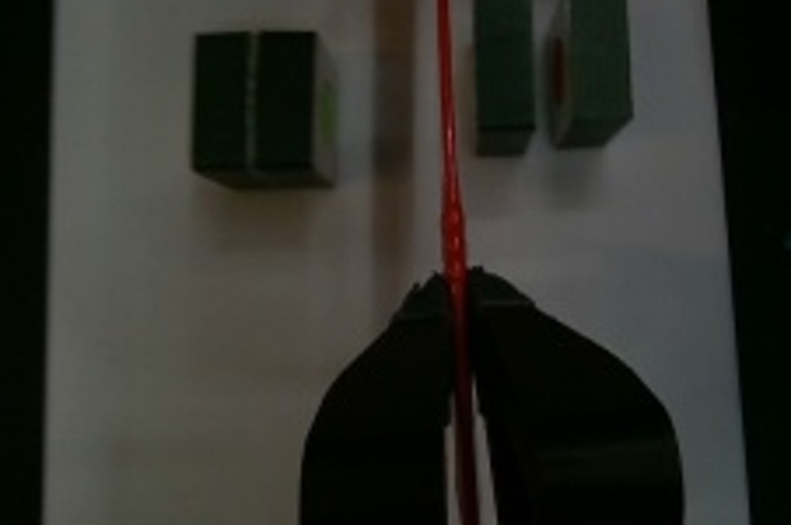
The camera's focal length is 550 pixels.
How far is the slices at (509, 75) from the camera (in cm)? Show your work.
Physical span ≈ 1.8 cm
Edges: (477, 75), (533, 75)
Span in pixels = 533 - 477 = 56 px
Depth = focal length · physical span / span in pixels = 550 · 1.8 / 56 = 17.7 cm
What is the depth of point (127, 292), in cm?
21.0
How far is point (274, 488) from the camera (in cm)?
20.0
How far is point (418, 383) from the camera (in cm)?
8.5
